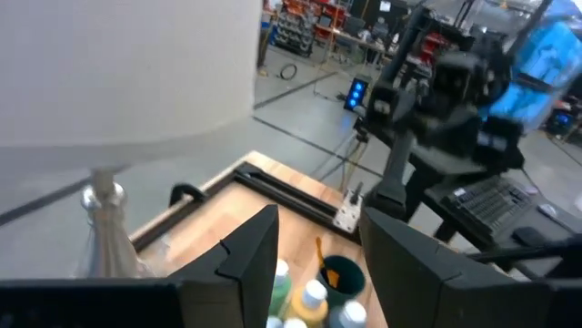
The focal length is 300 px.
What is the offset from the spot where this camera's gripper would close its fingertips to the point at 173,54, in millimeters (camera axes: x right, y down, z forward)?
(-74, -78, 45)

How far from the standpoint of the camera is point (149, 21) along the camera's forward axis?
141 mm

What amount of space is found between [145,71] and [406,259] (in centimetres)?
14.6

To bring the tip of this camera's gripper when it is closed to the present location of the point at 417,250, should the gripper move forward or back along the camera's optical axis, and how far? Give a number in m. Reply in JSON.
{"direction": "back", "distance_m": 0.039}

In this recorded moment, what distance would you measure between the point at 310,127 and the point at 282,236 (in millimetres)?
2870

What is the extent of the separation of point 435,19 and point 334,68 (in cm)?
506.9

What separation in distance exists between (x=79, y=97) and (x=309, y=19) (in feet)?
18.894

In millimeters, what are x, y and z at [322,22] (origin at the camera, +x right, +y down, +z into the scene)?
(514, -2586, 5260)

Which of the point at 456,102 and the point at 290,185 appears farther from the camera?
the point at 290,185

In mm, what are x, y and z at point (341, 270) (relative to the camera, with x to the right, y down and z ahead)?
(83, 179, 509)

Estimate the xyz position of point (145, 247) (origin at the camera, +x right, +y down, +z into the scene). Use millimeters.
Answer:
(-271, 147, 533)

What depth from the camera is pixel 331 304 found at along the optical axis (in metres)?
0.428

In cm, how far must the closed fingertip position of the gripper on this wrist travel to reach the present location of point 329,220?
64.7

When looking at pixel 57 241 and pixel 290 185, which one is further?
pixel 57 241

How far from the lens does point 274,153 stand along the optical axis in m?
2.753

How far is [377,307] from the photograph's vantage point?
583mm

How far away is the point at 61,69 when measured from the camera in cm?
12.7

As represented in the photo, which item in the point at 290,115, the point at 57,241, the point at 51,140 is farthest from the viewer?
the point at 290,115

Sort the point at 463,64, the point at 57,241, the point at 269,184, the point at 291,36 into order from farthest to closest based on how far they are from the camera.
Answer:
the point at 291,36 > the point at 57,241 > the point at 269,184 > the point at 463,64

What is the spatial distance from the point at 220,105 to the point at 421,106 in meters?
0.294

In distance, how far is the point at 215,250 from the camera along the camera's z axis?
72 mm

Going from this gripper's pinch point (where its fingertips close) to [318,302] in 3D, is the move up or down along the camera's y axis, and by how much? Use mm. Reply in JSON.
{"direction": "down", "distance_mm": 151}

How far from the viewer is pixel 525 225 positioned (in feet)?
2.679

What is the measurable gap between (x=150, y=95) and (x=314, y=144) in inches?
117.60

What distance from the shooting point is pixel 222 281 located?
56mm

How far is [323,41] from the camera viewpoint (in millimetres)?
5576

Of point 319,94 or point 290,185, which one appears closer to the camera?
point 290,185
